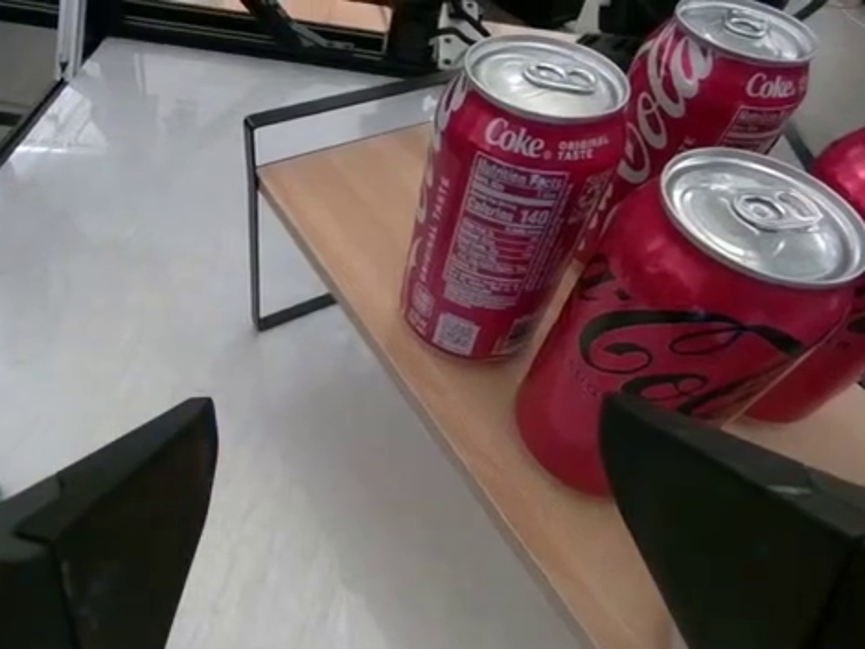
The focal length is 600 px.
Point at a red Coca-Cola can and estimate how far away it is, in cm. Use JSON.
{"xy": [529, 125], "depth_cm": 18.2}
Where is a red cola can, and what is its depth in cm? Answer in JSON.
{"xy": [713, 293], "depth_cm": 14.9}
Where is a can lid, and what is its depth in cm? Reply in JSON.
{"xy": [766, 219], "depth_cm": 15.2}
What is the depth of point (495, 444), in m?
0.250
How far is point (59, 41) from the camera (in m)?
0.651
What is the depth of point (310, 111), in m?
0.327
